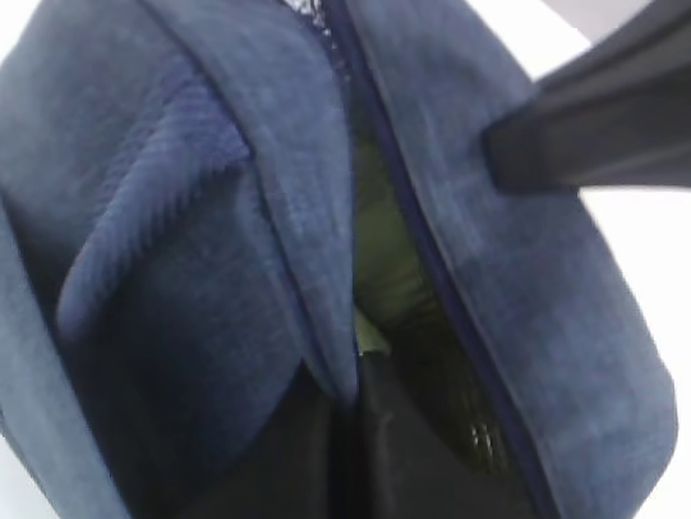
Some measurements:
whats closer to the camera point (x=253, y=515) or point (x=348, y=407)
point (x=253, y=515)
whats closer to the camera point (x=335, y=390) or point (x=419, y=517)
point (x=419, y=517)
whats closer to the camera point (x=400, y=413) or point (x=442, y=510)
point (x=442, y=510)
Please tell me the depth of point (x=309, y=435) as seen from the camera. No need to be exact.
9 centimeters
